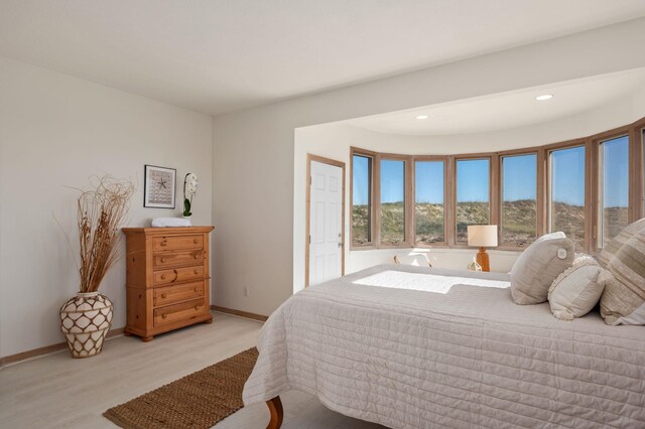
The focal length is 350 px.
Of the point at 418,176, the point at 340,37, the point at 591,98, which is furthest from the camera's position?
the point at 418,176

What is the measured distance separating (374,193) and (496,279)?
3254 millimetres

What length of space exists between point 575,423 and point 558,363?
0.71ft

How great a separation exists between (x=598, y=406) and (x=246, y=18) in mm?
2795

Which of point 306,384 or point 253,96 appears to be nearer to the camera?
point 306,384

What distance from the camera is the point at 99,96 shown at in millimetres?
3697

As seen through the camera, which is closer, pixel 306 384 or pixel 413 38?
pixel 306 384

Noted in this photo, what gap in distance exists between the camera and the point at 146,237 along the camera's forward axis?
142 inches

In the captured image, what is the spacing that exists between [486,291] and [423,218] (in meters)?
3.83

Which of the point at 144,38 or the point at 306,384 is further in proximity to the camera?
the point at 144,38

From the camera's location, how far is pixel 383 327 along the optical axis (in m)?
1.72

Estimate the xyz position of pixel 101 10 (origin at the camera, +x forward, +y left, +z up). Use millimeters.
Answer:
(2348, 1470, 1356)

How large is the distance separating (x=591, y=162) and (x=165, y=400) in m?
5.29

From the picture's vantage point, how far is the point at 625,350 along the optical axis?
1.29 metres

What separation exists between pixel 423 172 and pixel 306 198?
2549 mm

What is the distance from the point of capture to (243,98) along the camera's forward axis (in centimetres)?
411

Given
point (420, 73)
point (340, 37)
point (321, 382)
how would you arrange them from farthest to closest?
point (420, 73) > point (340, 37) > point (321, 382)

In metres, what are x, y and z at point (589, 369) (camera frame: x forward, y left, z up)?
(1.32, -0.99, -0.58)

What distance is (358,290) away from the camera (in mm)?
2131

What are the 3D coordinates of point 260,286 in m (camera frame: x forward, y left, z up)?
(4.36, 0.76, -0.89)

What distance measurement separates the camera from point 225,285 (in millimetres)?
4703

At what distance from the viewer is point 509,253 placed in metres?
5.32

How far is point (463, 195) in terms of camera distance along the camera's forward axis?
19.0 ft
